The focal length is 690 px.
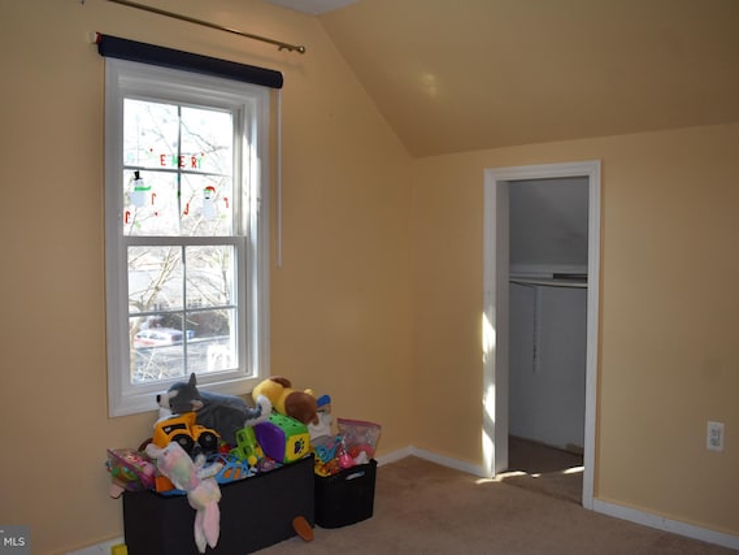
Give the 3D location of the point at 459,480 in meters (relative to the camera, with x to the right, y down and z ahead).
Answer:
(0.51, 1.15, 3.91)

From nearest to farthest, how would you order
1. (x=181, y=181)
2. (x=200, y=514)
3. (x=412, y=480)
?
(x=200, y=514), (x=181, y=181), (x=412, y=480)

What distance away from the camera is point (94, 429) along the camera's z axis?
283 centimetres

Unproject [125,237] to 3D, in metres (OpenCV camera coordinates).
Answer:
(-1.06, -0.17, 2.96)

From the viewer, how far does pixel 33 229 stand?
2.64 metres

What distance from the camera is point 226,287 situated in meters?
3.38

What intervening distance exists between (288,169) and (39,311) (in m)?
1.42

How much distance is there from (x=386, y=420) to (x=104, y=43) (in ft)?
8.51

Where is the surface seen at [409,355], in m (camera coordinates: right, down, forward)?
(0.25, 0.49, 4.34)

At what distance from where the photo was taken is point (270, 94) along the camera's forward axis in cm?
344

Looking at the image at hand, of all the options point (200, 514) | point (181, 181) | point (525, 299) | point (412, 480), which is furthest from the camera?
point (525, 299)

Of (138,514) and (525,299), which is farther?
(525,299)

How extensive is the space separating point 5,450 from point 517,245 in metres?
3.33

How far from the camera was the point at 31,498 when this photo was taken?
2.66m

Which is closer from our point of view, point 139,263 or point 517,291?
point 139,263

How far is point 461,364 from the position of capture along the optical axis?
4094 mm

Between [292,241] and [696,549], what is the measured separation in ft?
7.76

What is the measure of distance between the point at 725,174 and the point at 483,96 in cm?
119

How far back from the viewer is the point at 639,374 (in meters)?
3.35

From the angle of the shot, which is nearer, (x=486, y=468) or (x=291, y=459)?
(x=291, y=459)

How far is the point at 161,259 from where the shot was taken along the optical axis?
3118mm

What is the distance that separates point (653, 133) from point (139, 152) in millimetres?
2374

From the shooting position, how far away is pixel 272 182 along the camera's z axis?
346 centimetres
